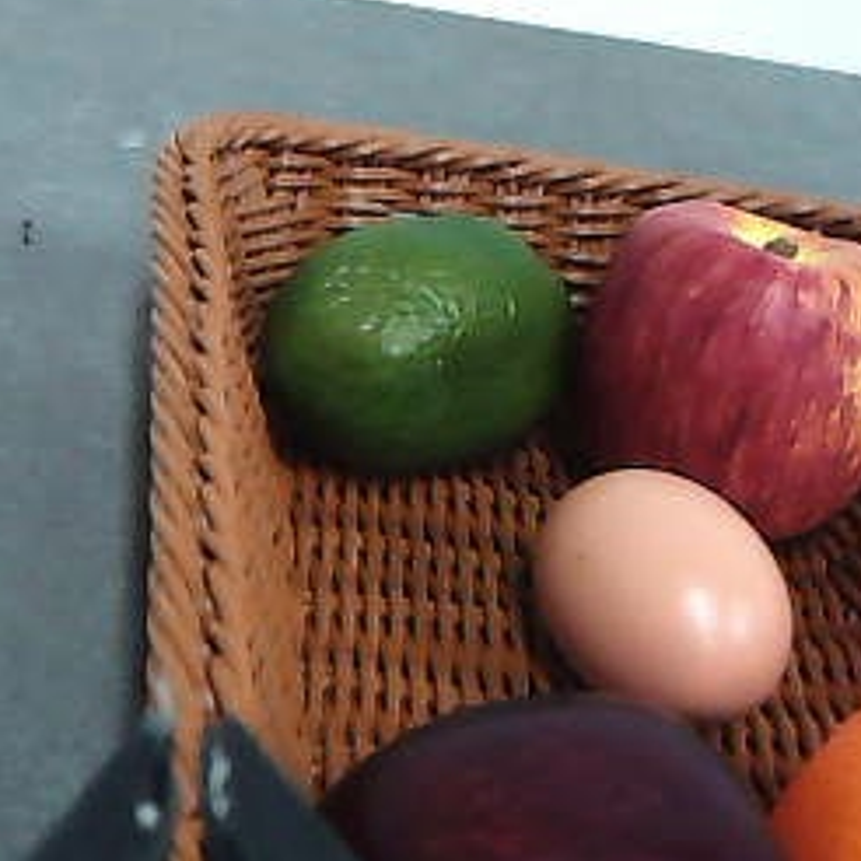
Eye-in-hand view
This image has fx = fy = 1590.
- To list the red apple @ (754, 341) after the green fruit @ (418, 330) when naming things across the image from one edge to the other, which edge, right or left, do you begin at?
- Left
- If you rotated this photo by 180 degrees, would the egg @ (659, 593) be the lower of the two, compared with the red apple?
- No
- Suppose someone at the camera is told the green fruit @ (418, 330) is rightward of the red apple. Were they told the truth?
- No
